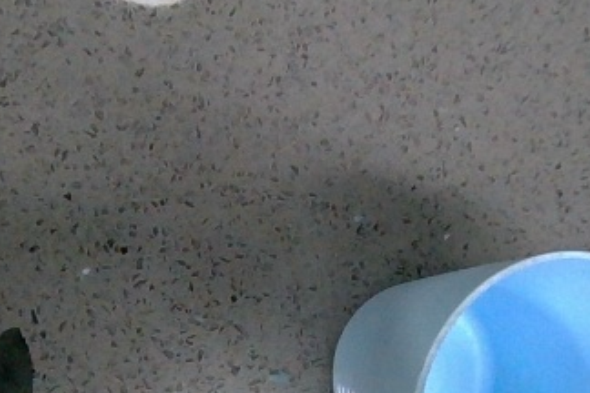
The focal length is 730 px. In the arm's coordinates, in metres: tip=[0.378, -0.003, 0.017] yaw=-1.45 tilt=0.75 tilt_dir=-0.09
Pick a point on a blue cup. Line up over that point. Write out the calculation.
Blue cup: pixel (487, 381)
Spot straight below the gripper: (207, 368)
Gap right in the image ~ 0.091 m
Gap up in the image ~ -0.002 m
Image right, in the arm's axes = (cos(yaw), sin(yaw)) = (cos(-1.45), sin(-1.45)) = (0.121, -0.993)
Image up, in the arm's axes = (-sin(yaw), cos(yaw)) = (0.993, 0.121)
Move = gap right * image right + gap up * image up = 0.091 * (0.121, -0.993) + (-0.002) * (0.993, 0.121) = (0.009, -0.091) m
New position = tip + move = (0.378, -0.003) + (0.009, -0.091) = (0.387, -0.094) m
Distance to move = sqrt(0.009**2 + (-0.091)**2) = 0.091 m
Lined up to begin with (within 0.02 m)? 0.091 >= 0.02, so no
